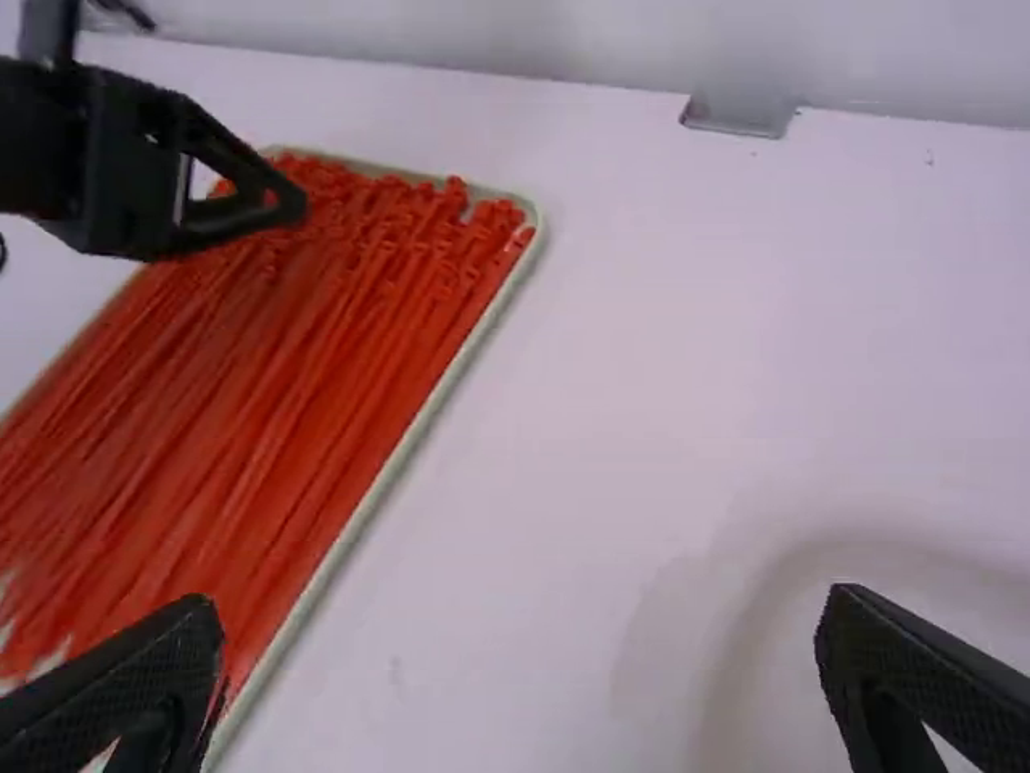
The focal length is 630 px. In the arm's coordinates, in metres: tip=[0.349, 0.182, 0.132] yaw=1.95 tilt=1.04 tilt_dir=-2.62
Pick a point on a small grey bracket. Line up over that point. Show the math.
Small grey bracket: at (731, 113)
Spot straight below the gripper: (630, 724)
Gap right in the image: about 0.097 m
Gap up in the image: about 0.338 m
Image right, in the arm's axes = (cos(yaw), sin(yaw)) = (cos(1.95), sin(1.95)) = (-0.370, 0.929)
Image up, in the arm's axes = (-sin(yaw), cos(yaw)) = (-0.929, -0.370)
Move = gap right * image right + gap up * image up = 0.097 * (-0.370, 0.929) + 0.338 * (-0.929, -0.370) = (-0.350, -0.035) m
New position = tip + move = (0.349, 0.182) + (-0.350, -0.035) = (-0.001, 0.147) m
Distance to move = sqrt((-0.350)^2 + (-0.035)^2) = 0.352 m
Lined up to begin with (within 0.02 m)? 0.352 >= 0.02, so no
